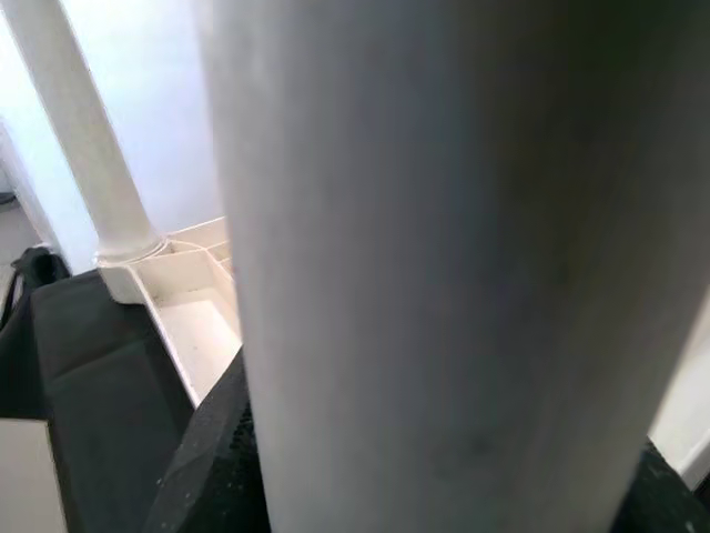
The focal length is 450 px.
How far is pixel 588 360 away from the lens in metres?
0.05

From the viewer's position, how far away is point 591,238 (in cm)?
4.1

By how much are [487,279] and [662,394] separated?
0.03 m

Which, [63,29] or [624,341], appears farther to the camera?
[63,29]

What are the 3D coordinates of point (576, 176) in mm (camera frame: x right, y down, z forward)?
(19, -8, 39)

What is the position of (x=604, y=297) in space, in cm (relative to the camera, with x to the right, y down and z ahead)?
(2.5, 0.3, 4.4)

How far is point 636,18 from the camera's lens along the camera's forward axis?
0.04m

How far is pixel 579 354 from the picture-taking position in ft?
0.15

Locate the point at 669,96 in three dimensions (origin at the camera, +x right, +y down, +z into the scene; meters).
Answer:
(0.027, -0.014, 0.038)

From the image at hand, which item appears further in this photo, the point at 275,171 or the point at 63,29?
the point at 63,29

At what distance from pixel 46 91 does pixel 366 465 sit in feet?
1.33

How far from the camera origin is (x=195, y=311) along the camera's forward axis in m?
0.38

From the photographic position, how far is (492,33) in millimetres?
37

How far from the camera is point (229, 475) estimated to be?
0.189 ft

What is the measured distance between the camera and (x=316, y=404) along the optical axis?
0.176 feet

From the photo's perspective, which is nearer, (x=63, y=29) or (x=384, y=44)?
(x=384, y=44)

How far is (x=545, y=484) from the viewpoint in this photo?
55 mm

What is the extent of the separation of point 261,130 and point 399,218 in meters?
0.02

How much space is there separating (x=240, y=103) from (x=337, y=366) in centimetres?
2.9
